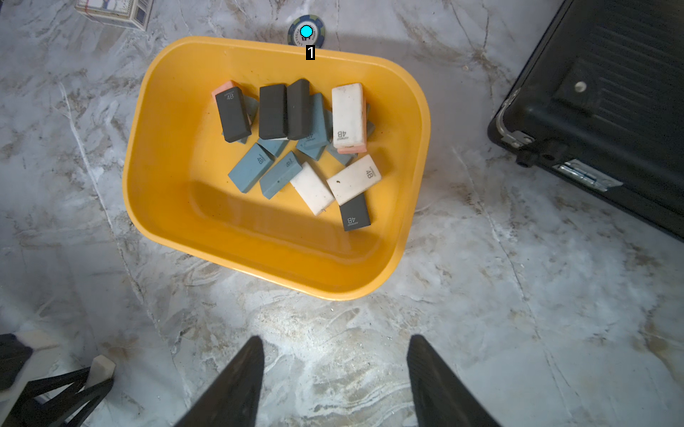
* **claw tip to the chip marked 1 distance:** 27.2 cm
